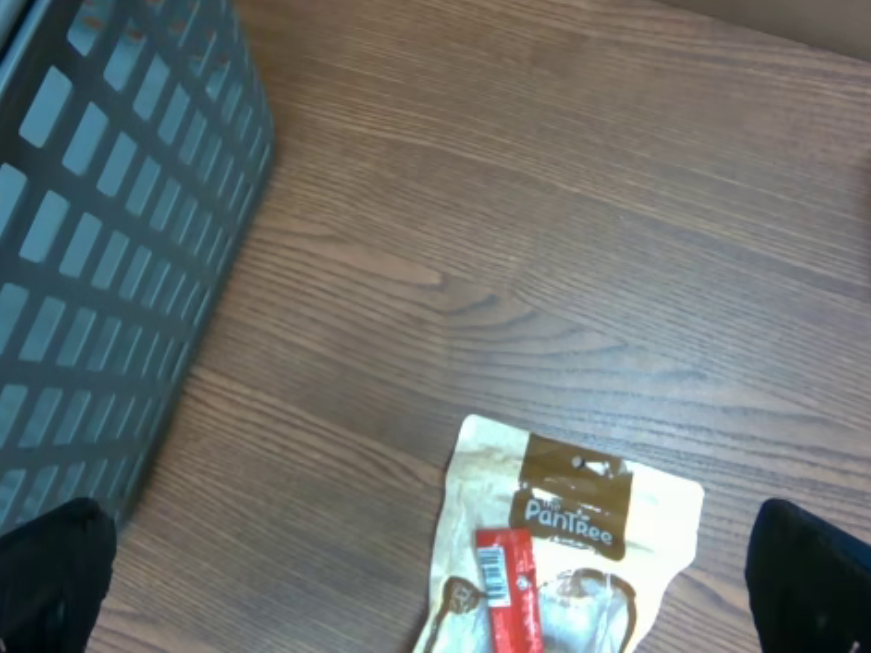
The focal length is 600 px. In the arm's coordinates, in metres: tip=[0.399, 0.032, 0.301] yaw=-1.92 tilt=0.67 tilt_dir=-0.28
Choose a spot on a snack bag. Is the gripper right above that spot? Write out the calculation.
Snack bag: pixel (568, 522)
Spot straight below the gripper: (443, 469)
Error right in the picture ≈ 0.077 m
Error up in the picture ≈ -0.030 m
Picture right, in the arm's axes = (cos(yaw), sin(yaw)) = (cos(-1.92), sin(-1.92)) = (-0.342, -0.940)
Picture up, in the arm's axes = (-sin(yaw), cos(yaw)) = (0.940, -0.342)
Move = error right * picture right + error up * picture up = 0.077 * (-0.342, -0.940) + (-0.030) * (0.940, -0.342) = (-0.055, -0.062) m
Goal = tip + move = (0.399, 0.032) + (-0.055, -0.062) = (0.344, -0.030) m
Length of the move = sqrt((-0.055)^2 + (-0.062)^2) = 0.083 m
Lined up (within 0.02 m)? 0.083 >= 0.02, so no
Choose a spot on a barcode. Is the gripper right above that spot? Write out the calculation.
Barcode: pixel (489, 554)
Spot straight below the gripper: (443, 469)
Error right in the picture ≈ 0.028 m
Error up in the picture ≈ -0.048 m
Picture right, in the arm's axes = (cos(yaw), sin(yaw)) = (cos(-1.92), sin(-1.92)) = (-0.342, -0.940)
Picture up, in the arm's axes = (-sin(yaw), cos(yaw)) = (0.940, -0.342)
Move = error right * picture right + error up * picture up = 0.028 * (-0.342, -0.940) + (-0.048) * (0.940, -0.342) = (-0.055, -0.010) m
Goal = tip + move = (0.399, 0.032) + (-0.055, -0.010) = (0.344, 0.022) m
Length of the move = sqrt((-0.055)^2 + (-0.010)^2) = 0.056 m
Lined up (within 0.02 m)? 0.056 >= 0.02, so no
